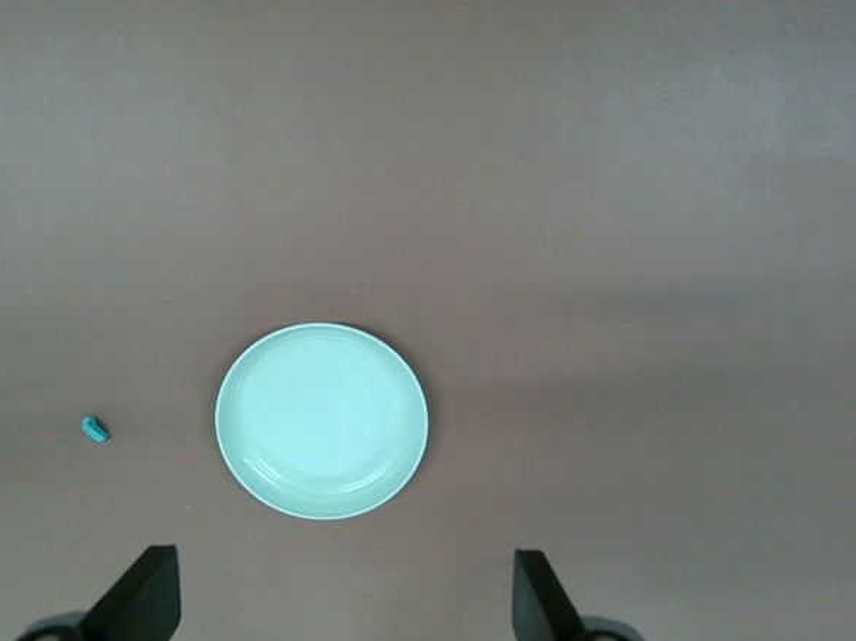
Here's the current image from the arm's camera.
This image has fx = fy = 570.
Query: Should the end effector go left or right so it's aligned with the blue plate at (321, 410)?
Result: left
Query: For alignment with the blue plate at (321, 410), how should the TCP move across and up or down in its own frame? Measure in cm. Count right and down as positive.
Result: (-5.1, 3.9)
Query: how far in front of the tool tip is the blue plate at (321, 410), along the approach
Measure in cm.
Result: 38.6
